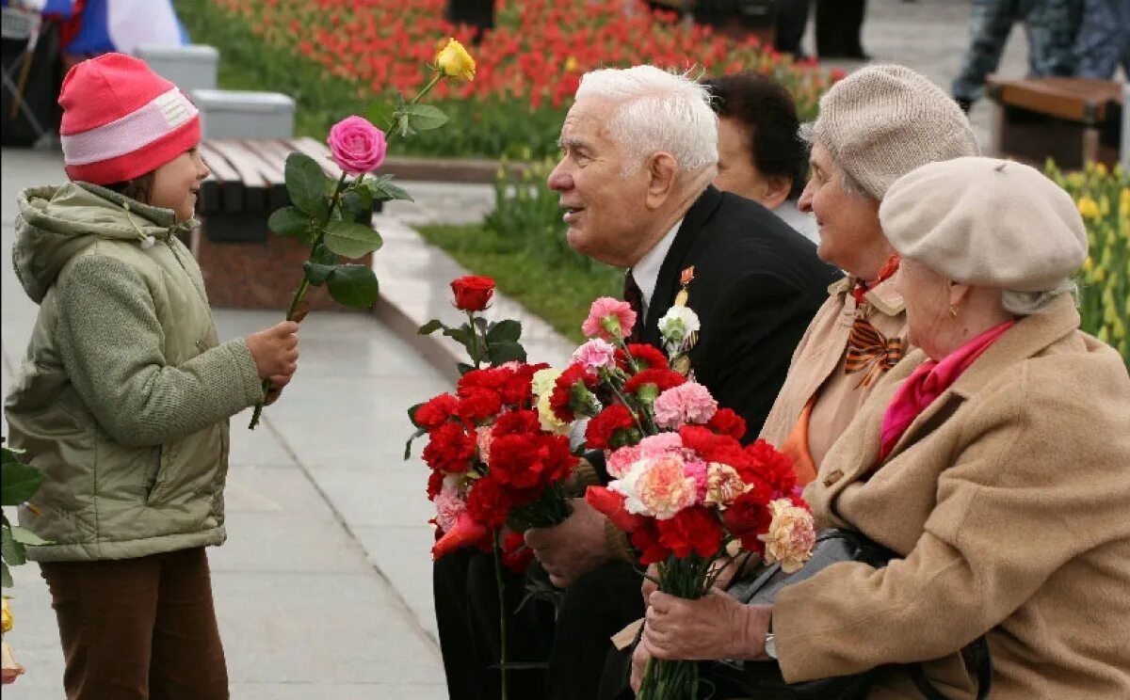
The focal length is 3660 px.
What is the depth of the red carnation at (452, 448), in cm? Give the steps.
Opposite edges: (423, 449), (476, 449)
True size ≈ 9.3 cm
Size in the image = 476 - 423 = 53 px
Depth = focal length * true size / size in the image = 3660 * 9.3 / 53 = 642.2 cm
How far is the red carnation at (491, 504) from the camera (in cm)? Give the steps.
Opposite edges: (487, 476), (487, 527)
True size ≈ 9.0 cm
Size in the image = 527 - 476 = 51 px
Depth = focal length * true size / size in the image = 3660 * 9.0 / 51 = 645.9 cm
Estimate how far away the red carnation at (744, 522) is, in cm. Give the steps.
Opposite edges: (752, 489), (752, 552)
True size ≈ 9.3 cm
Size in the image = 552 - 489 = 63 px
Depth = focal length * true size / size in the image = 3660 * 9.3 / 63 = 540.3 cm
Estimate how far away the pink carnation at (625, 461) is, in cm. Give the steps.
Opposite edges: (640, 444), (609, 475)
True size ≈ 6.6 cm
Size in the image = sqrt((640 - 609)^2 + (475 - 444)^2) = 44 px
Depth = focal length * true size / size in the image = 3660 * 6.6 / 44 = 549.0 cm
